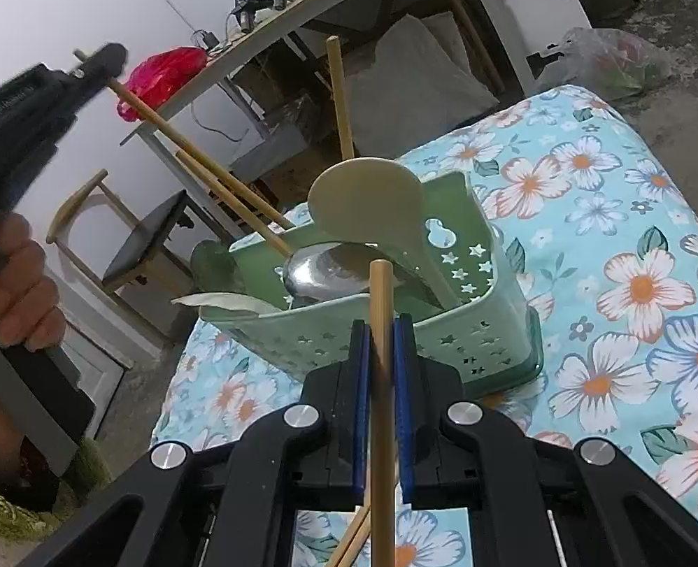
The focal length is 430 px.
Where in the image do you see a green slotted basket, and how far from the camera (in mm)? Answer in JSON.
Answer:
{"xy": [473, 324], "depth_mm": 215}

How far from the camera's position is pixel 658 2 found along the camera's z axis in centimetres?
121.5

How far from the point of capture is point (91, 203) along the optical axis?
1542 mm

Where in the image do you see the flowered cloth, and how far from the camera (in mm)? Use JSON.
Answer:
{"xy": [662, 298], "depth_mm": 218}

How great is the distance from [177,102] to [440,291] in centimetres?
113.7

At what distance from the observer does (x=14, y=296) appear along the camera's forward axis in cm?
14.4

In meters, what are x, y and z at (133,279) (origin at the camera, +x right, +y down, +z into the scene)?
(-0.750, 0.004, 1.372)

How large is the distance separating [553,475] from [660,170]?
341mm

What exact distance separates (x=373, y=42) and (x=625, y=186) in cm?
148.1

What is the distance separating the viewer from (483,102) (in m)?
1.40

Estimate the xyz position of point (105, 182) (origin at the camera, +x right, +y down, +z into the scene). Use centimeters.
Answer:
(-105.8, -40.1, 161.1)

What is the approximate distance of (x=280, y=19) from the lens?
0.84 meters

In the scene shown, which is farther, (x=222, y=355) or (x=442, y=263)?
(x=222, y=355)

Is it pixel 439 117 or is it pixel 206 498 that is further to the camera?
pixel 439 117

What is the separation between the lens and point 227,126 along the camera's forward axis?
6.864 feet

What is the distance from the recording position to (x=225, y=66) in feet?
3.21

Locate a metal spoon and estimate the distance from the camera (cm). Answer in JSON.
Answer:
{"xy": [327, 273], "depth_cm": 22.5}

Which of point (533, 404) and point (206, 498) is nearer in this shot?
point (206, 498)

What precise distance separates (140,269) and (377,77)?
3.399 feet

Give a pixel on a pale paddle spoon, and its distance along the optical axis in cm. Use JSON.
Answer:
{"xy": [369, 192], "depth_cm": 19.7}

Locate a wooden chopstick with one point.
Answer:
(380, 465)

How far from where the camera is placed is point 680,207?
255mm
